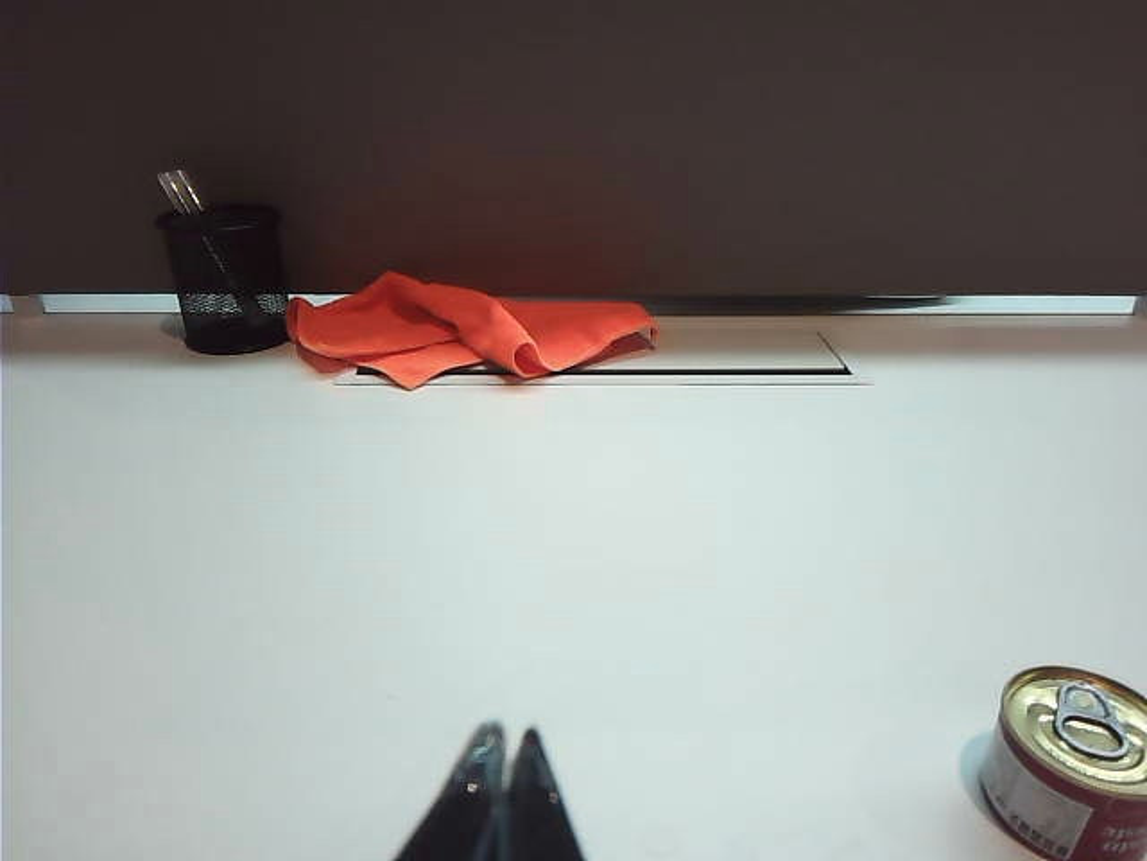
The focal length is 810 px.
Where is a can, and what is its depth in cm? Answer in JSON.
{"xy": [1065, 766], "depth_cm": 25.0}
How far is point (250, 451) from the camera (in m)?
0.503
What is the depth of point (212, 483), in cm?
46.7
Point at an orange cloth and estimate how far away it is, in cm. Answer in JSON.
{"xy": [413, 330], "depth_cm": 65.8}
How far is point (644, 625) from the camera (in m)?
0.363
